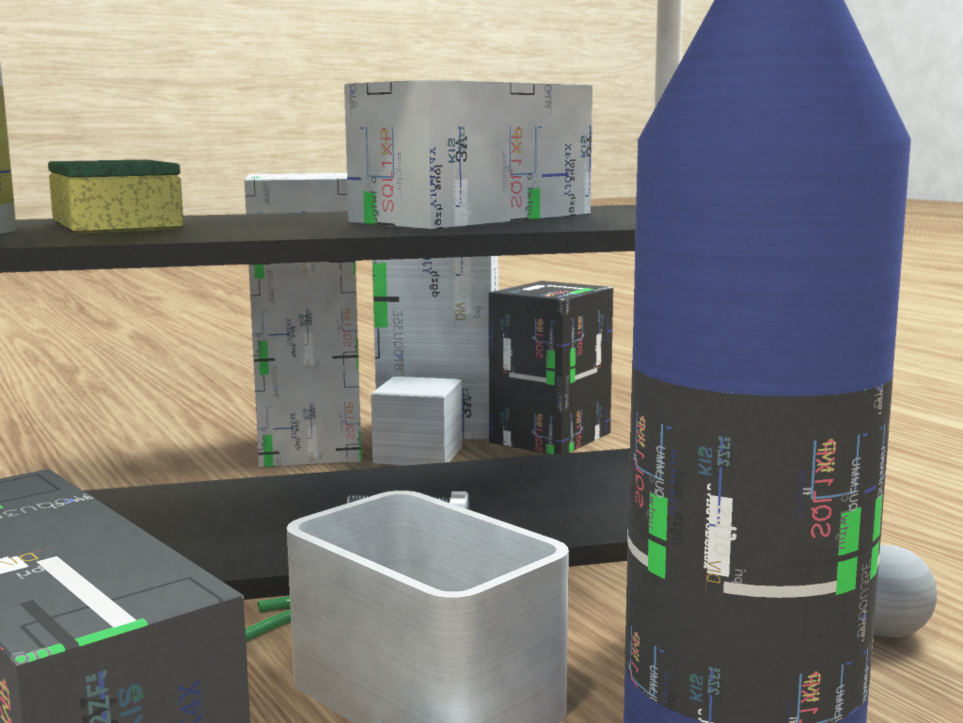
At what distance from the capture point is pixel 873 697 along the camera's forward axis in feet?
1.517

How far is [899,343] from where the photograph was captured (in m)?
1.200

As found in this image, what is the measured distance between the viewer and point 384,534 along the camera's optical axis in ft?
1.654

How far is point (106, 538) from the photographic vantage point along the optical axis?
375mm

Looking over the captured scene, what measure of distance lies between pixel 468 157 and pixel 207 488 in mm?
279

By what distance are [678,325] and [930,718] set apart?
0.220 meters

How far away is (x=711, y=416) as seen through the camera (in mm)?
347

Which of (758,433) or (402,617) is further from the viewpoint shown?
(402,617)

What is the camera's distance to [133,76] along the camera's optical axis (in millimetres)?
2749

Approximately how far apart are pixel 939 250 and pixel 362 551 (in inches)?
72.01

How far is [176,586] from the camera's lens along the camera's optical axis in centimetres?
33.6

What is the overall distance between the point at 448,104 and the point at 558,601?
27.0 cm

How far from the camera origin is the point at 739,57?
0.335m

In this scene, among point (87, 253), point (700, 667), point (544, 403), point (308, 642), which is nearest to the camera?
point (700, 667)

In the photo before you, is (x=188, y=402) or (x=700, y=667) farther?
(x=188, y=402)

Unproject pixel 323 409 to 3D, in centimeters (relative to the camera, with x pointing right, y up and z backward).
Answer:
(-11.3, -3.4, -77.5)

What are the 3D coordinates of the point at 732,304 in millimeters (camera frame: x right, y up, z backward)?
(77, 18, -337)
